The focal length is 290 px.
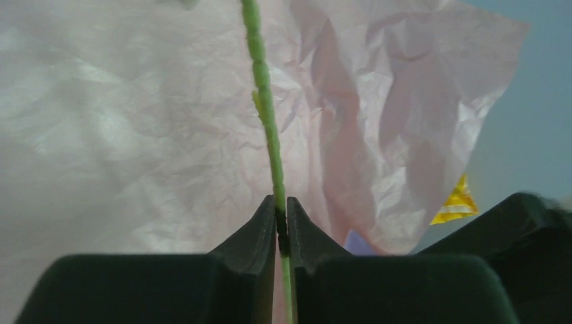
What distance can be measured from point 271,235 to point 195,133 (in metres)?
0.135

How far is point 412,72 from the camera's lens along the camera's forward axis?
0.941 feet

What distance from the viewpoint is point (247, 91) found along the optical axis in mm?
255

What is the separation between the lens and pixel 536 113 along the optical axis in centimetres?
60.9

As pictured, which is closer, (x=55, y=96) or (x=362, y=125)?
(x=55, y=96)

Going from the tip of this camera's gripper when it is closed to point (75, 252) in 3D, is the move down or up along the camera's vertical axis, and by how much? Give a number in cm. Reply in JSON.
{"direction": "down", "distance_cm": 2.5}

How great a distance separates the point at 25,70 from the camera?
5.14 inches

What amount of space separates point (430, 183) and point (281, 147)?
0.176 meters

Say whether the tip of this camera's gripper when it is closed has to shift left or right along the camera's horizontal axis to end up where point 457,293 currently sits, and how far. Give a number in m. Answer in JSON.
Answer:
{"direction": "right", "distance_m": 0.020}

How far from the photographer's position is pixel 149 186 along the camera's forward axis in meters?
0.177

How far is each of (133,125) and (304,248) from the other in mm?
140

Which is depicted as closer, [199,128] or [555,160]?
[199,128]

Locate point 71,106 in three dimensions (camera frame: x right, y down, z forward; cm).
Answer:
(-10.9, -2.9, 14.5)

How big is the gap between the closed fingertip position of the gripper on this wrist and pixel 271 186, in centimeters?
13.3

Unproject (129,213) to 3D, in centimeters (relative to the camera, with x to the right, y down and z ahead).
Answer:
(-9.1, 2.8, 16.6)

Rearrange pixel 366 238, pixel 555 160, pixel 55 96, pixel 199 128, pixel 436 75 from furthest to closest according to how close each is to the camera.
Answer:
pixel 555 160
pixel 366 238
pixel 436 75
pixel 199 128
pixel 55 96

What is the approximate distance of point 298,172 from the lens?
0.321m

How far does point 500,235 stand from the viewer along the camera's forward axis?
0.145m

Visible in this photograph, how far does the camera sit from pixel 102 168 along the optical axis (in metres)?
0.156

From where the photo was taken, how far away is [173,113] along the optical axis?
193mm

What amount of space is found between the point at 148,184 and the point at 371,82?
23.3 centimetres

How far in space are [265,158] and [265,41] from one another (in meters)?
0.115

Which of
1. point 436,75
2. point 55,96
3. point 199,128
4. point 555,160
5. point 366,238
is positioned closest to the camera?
point 55,96

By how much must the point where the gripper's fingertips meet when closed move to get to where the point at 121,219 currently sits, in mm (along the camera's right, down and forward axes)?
(-92, 12, 13)

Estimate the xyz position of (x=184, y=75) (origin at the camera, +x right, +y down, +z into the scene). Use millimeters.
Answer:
(-72, -62, 202)

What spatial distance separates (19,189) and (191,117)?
104mm

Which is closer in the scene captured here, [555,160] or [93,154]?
[93,154]
